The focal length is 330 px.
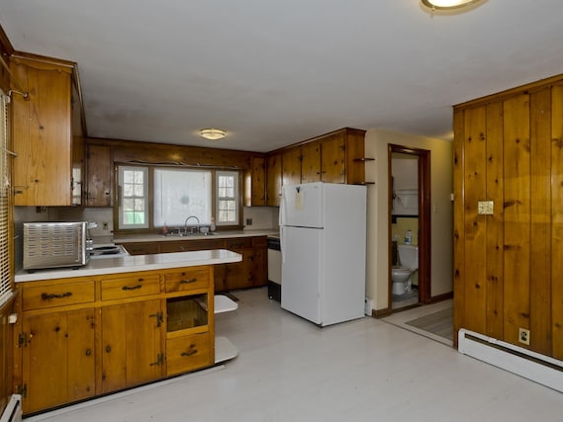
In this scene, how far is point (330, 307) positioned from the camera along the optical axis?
141 inches

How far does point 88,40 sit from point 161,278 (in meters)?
1.58

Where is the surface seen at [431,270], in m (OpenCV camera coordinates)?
(2.00, 0.79, 4.37)

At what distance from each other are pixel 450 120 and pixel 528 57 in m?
1.43

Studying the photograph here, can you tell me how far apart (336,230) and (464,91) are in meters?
1.75

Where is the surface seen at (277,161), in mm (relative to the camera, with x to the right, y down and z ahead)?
(-67, -809, 5336)

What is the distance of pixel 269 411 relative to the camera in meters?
2.09

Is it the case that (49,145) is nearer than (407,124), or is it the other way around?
(49,145)

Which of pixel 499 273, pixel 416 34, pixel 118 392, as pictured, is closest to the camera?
pixel 416 34

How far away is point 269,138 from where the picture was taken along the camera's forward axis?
4.51 m

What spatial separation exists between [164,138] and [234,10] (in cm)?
323

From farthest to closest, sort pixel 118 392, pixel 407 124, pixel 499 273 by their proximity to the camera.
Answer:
pixel 407 124 > pixel 499 273 > pixel 118 392

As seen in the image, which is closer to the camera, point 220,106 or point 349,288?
point 220,106

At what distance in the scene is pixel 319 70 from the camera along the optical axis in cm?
227

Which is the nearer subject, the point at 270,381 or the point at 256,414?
the point at 256,414

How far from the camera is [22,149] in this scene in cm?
199

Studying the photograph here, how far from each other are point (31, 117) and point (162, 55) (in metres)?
0.90

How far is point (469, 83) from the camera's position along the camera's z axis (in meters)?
2.52

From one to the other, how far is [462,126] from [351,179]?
1.26m

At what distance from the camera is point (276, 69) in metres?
2.25

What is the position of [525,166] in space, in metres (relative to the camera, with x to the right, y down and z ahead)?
(1.91, -0.35, 2.58)

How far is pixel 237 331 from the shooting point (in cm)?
340

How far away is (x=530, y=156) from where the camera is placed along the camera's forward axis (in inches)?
100
